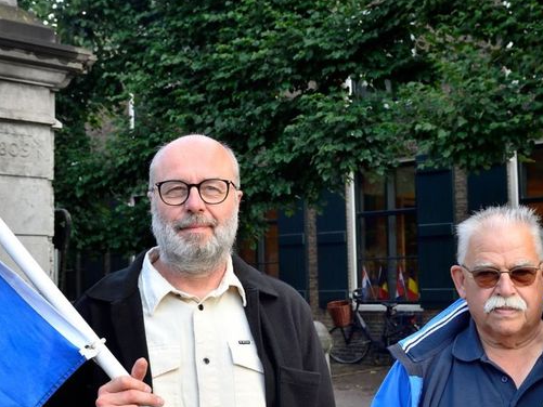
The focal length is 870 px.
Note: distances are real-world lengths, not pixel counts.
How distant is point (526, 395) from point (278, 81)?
448 inches

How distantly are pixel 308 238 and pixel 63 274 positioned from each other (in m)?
7.38

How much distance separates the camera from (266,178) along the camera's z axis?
13538 mm

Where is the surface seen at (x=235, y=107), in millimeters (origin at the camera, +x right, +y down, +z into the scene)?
(-579, -1548, 14151)

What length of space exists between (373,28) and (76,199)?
6967 millimetres

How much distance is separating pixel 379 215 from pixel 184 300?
1546cm

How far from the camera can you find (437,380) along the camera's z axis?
241 centimetres

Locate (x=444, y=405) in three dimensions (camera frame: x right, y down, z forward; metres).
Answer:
(0.48, 0.56, 2.39)

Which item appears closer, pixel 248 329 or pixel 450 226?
pixel 248 329

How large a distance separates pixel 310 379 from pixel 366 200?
15.7 meters

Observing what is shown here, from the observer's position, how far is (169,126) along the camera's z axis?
1483 cm

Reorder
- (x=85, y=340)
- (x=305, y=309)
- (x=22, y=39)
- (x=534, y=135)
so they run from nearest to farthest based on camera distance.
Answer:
(x=85, y=340) < (x=305, y=309) < (x=22, y=39) < (x=534, y=135)

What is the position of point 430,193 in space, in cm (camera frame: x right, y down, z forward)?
(300, -19, 1640)

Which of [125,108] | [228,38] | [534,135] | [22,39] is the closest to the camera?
[22,39]

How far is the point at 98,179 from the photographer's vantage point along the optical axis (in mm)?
15977

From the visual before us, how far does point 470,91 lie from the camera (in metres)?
9.94

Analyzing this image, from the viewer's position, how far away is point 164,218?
2.44 m

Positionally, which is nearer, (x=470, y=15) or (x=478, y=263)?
(x=478, y=263)

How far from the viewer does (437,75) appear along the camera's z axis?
12.2m

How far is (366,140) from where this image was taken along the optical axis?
12452 millimetres

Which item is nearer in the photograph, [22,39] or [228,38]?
[22,39]

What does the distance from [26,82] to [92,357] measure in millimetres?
4862

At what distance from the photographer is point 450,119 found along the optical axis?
397 inches
